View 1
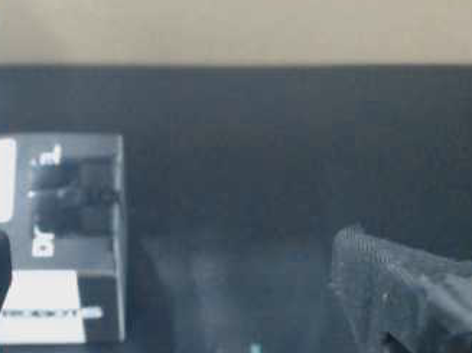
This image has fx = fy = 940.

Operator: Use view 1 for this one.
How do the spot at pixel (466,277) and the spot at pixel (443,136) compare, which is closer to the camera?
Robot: The spot at pixel (466,277).
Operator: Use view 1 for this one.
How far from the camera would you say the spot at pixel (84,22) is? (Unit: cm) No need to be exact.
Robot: 41 cm.
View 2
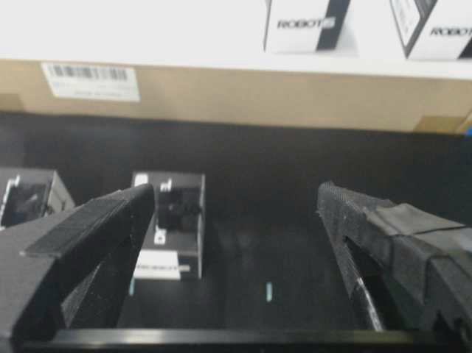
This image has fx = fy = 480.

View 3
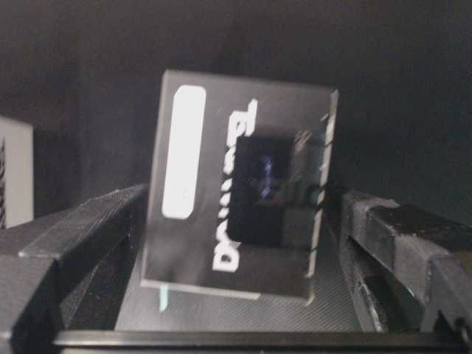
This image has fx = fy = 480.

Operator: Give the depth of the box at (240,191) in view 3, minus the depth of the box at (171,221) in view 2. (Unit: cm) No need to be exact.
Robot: -18 cm.
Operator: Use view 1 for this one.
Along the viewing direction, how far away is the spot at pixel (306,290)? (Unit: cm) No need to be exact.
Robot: 37 cm.
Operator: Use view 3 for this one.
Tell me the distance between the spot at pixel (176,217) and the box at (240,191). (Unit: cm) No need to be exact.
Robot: 2 cm.
